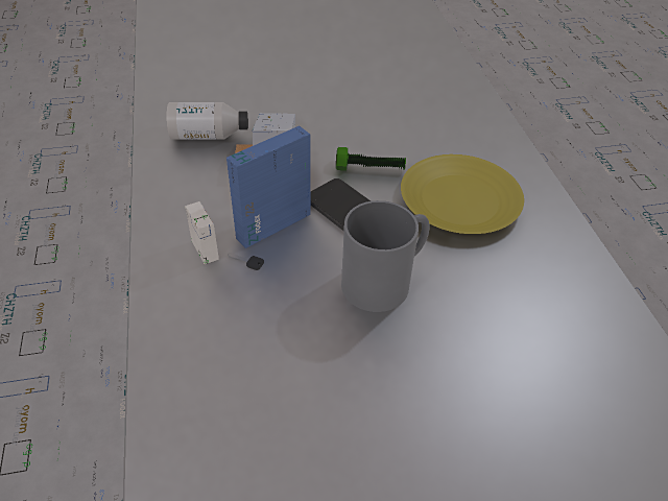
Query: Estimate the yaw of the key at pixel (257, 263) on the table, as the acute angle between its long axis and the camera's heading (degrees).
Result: 68
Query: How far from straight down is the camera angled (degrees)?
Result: 45
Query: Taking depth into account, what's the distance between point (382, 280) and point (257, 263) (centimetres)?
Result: 18.3
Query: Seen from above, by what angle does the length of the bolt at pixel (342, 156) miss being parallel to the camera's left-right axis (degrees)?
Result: 5
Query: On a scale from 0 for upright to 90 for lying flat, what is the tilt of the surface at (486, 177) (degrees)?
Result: 65
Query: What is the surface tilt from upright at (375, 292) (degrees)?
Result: 0
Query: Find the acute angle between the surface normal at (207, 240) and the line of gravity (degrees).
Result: 90
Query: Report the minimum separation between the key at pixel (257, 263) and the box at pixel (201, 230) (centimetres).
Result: 1.3
